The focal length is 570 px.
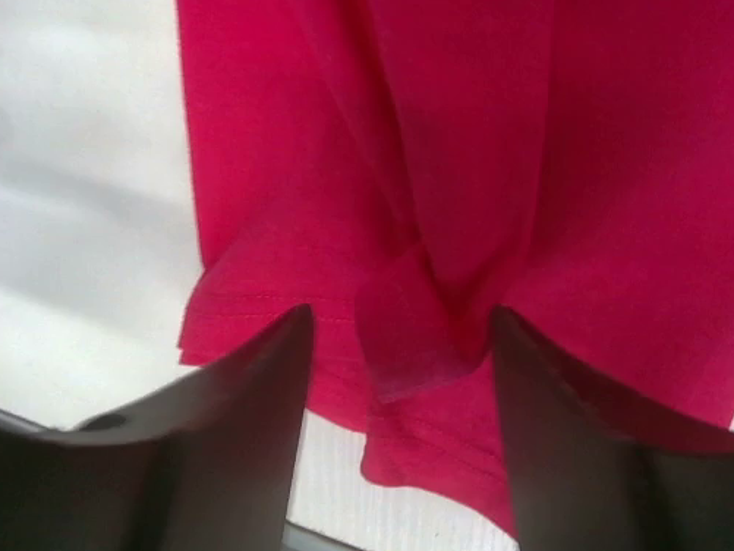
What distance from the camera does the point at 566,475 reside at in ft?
0.25

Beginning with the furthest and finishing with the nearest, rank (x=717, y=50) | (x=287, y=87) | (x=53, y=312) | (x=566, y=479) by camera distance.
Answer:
1. (x=53, y=312)
2. (x=287, y=87)
3. (x=717, y=50)
4. (x=566, y=479)

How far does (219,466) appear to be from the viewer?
7.6 cm

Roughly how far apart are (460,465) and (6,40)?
21.6 centimetres

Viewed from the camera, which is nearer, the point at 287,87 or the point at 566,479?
the point at 566,479

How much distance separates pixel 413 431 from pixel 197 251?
0.10 m

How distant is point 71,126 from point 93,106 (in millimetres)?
15

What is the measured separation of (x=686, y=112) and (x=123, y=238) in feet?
0.63

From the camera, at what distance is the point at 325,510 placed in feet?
0.78

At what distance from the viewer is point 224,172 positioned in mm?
187

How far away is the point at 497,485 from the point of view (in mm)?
187

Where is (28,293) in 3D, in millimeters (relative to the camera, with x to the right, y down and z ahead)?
(-147, 8, 257)

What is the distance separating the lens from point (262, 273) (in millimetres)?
185

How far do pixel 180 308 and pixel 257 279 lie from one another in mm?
54

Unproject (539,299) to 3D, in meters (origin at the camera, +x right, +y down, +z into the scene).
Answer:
(0.048, 0.007, 0.157)

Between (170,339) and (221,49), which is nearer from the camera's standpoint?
(221,49)

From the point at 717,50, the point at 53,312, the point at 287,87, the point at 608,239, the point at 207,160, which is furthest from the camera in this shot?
the point at 53,312

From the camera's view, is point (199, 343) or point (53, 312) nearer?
point (199, 343)

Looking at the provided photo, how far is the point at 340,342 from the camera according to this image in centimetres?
19.1

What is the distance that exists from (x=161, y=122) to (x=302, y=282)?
0.07m

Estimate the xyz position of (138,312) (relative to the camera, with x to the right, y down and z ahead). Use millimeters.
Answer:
(-91, 15, 234)

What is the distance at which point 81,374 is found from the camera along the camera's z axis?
0.27 meters

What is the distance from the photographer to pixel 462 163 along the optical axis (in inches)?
5.56
